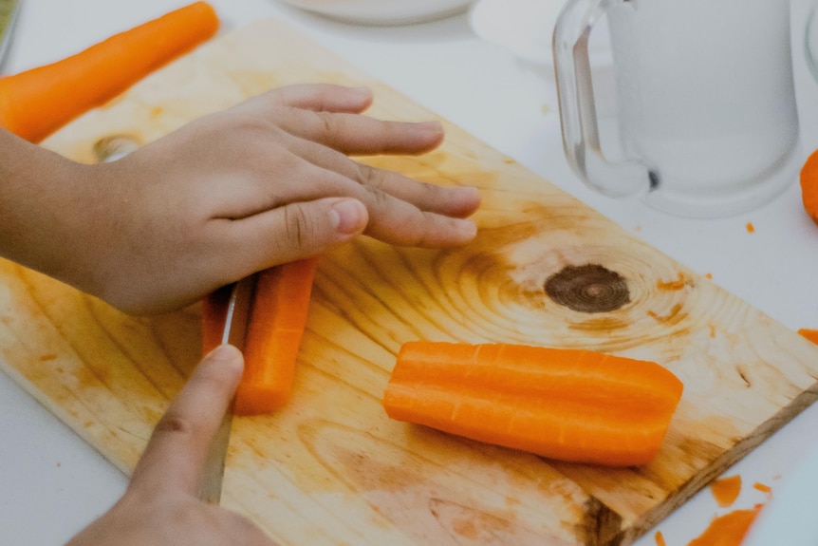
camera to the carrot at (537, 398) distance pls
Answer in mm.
Approximately 451 mm
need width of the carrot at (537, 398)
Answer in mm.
Approximately 37 mm
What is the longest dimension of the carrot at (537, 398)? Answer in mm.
Approximately 100 mm
